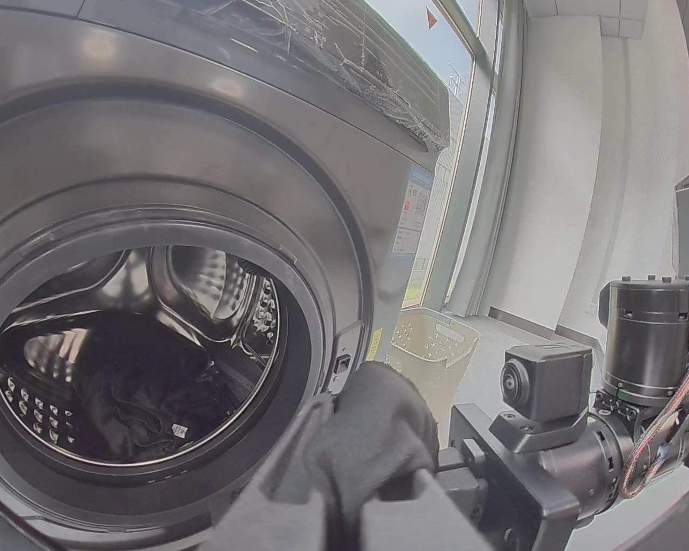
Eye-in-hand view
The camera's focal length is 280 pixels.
Question: What distance separates the spot at (x=476, y=149) from the camera?
Answer: 1.78 m

Question: What depth does the camera see the spot at (x=429, y=298) at?
Answer: 2.10 m

Question: What's the as-the-crow-flies distance from the spot at (x=574, y=186) to the spot at (x=433, y=54)?
Answer: 1.44 m

Question: Estimate how far from the lens the spot at (x=149, y=181) is.
Answer: 0.13 m

Question: Measure how far the spot at (x=152, y=32) and the spot at (x=149, y=181) are from each other.
Answer: 0.08 m

